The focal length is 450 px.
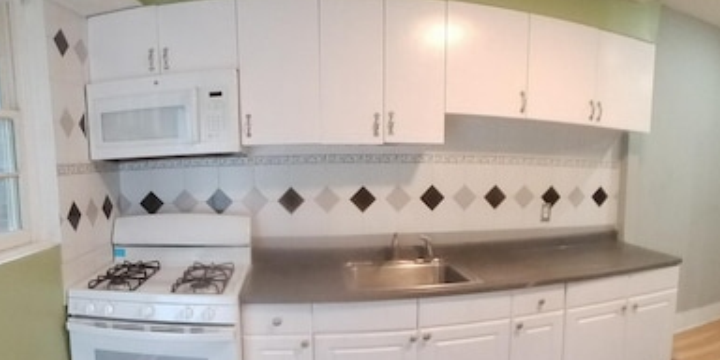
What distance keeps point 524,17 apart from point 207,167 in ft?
6.06

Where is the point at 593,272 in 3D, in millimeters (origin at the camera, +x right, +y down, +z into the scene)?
(1124, 472, 2463)

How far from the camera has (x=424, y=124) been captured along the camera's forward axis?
2.33m

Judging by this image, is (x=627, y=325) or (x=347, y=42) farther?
(x=627, y=325)

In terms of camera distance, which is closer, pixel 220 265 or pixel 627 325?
pixel 220 265

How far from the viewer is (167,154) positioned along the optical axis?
6.81ft

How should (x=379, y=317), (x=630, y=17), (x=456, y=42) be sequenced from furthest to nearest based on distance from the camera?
(x=630, y=17)
(x=456, y=42)
(x=379, y=317)

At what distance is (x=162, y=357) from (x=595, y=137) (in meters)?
2.95

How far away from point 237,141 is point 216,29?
0.54 m

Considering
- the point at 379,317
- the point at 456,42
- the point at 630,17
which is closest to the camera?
the point at 379,317

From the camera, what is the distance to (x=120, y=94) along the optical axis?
2.06 meters

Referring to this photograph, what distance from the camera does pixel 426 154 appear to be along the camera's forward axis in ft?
9.01

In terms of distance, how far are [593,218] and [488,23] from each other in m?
1.61

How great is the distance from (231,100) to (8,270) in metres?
1.18

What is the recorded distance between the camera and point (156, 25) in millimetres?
2075

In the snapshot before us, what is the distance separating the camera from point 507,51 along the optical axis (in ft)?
8.22

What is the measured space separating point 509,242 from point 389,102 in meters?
1.28

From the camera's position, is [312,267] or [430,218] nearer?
[312,267]

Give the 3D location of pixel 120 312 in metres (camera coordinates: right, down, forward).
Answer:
(-1.03, 0.57, 1.76)

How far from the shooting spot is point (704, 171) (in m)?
4.03

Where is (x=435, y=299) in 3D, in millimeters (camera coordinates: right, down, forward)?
(316, 539, 2083)

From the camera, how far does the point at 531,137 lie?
3036 millimetres

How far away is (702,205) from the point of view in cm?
402
